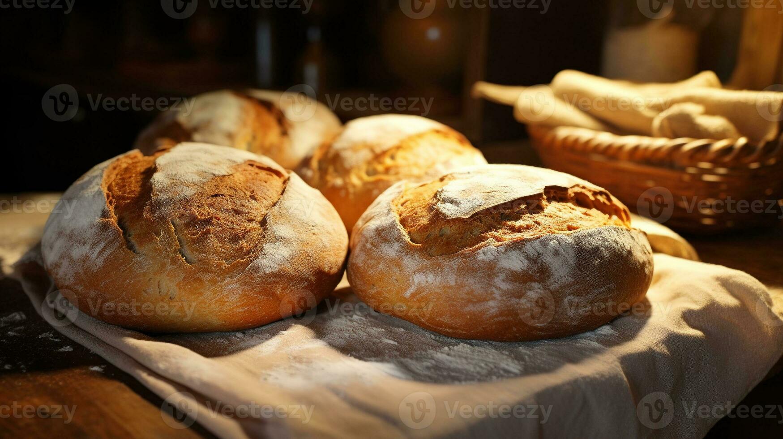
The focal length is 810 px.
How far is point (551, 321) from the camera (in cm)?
48.3
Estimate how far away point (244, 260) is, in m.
0.51
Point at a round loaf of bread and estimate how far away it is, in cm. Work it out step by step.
Position in the image: (194, 241)
Opposite edges: (41, 241), (347, 244)
Span in pixels = sqrt((347 - 41)**2 + (244 - 241)**2) = 306 px
Physical span ~ 19.5 cm
Distance = focal length * physical span / span in pixels = 810 * 19.5 / 306 = 51.6 cm
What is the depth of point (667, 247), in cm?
62.6
